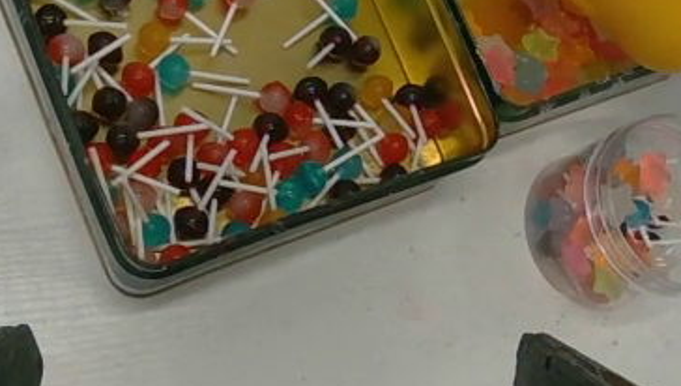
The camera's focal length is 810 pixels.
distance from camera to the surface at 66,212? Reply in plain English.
The z-distance from the camera to the surface at 66,212 is 32.8 cm.
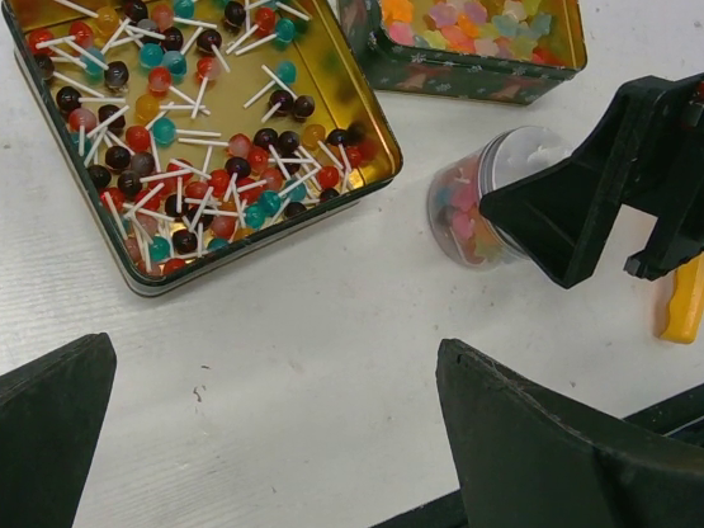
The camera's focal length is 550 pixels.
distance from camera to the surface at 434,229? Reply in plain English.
The z-distance from the camera to the surface at 434,229 is 39.3 cm.
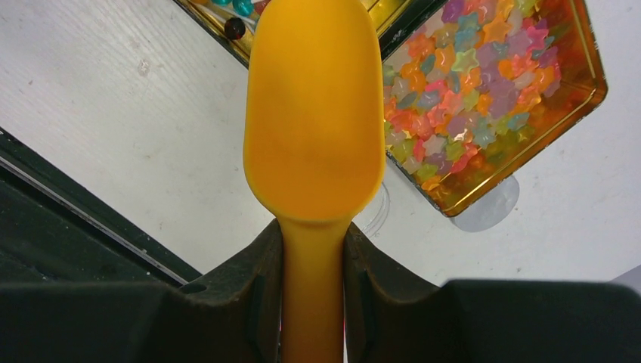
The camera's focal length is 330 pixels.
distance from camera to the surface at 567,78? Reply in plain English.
The z-distance from the camera to the surface at 567,78 is 29.1 cm.
